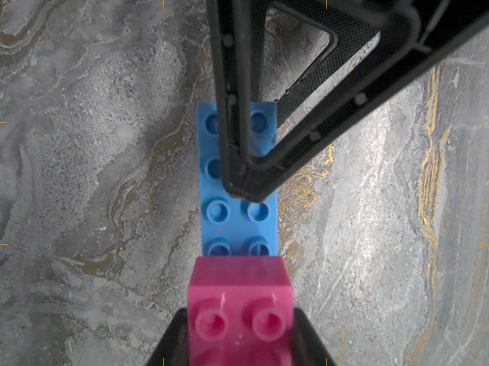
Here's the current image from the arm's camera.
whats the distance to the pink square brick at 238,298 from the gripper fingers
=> 1in
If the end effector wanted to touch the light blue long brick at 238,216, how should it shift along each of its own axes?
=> left by 0in, up by 1in and forward by 1in
